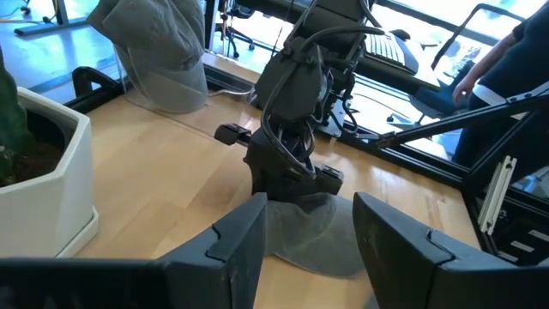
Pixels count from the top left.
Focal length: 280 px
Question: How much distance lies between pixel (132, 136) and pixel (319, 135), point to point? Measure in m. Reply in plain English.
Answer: Looks like 0.363m.

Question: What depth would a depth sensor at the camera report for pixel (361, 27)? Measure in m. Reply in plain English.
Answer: Roughly 0.286m.

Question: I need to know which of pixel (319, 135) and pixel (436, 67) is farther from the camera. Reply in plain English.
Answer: I'd go with pixel (436, 67).

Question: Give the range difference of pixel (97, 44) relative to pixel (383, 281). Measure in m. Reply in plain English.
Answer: Roughly 2.310m farther from the camera.

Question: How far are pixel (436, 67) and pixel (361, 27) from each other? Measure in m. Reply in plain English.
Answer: About 2.376m.

